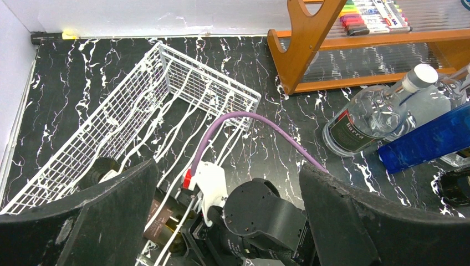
**Question:** Left or right: which direction should I push the bottle at pixel <371, 116> to close its gap with the photo's centre line?
A) left
B) right
**Answer:** A) left

**Question:** When adding a border on one side to centre the rack at pixel <313, 27>, which side gets the border, left or right?
A) left
B) right
**Answer:** B) right

